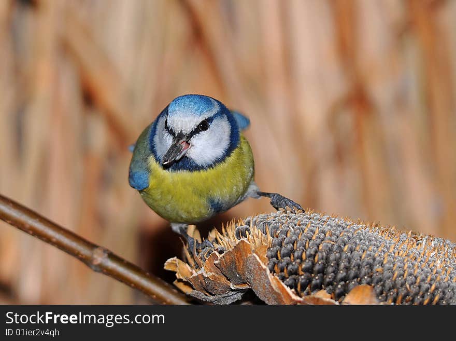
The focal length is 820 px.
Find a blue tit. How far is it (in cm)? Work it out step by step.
Pixel: (195, 163)
Edge pixels: (136, 142), (302, 209)
Apparent size = sqrt((302 - 136)^2 + (209 - 142)^2) = 179 px
Real size: about 6.7 cm
Depth = focal length * real size / apparent size = 820 * 6.7 / 179 = 30.7 cm
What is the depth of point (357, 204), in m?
0.435
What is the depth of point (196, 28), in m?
0.411
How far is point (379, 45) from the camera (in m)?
0.424
